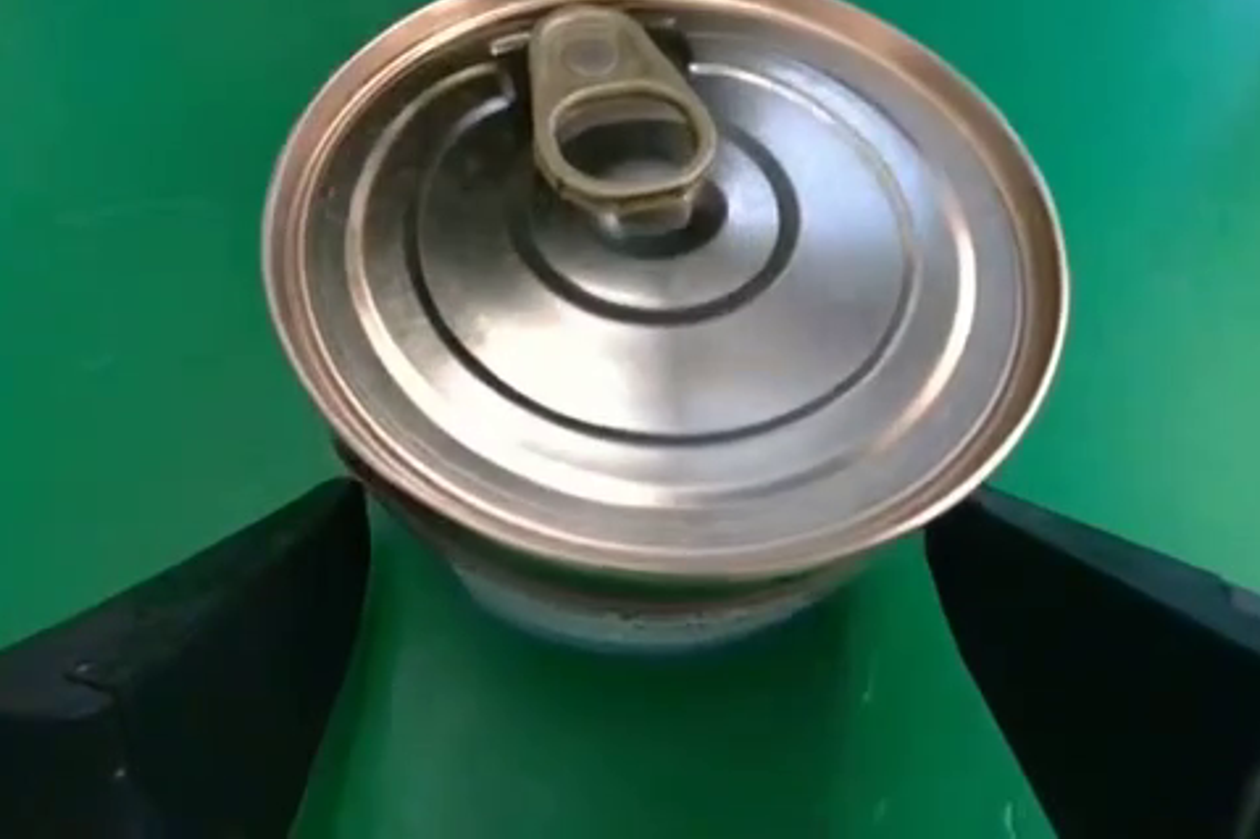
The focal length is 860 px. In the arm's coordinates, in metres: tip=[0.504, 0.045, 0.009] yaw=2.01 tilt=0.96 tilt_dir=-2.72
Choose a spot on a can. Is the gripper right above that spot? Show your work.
Can: at (669, 287)
Spot straight below the gripper: (650, 513)
Error right in the picture ≈ 0.000 m
Error up in the picture ≈ 0.013 m
Picture right, in the arm's axes = (cos(yaw), sin(yaw)) = (cos(2.01), sin(2.01)) = (-0.425, 0.905)
Picture up, in the arm's axes = (-sin(yaw), cos(yaw)) = (-0.905, -0.425)
Move = error right × picture right + error up × picture up = 0.000 × (-0.425, 0.905) + 0.013 × (-0.905, -0.425) = (-0.012, -0.006) m
Target = tip + move = (0.504, 0.045) + (-0.012, -0.006) = (0.492, 0.039) m
Length of the move = √((-0.012)² + (-0.006)²) = 0.013 m
Lined up (within 0.02 m)? 0.013 < 0.02, so yes
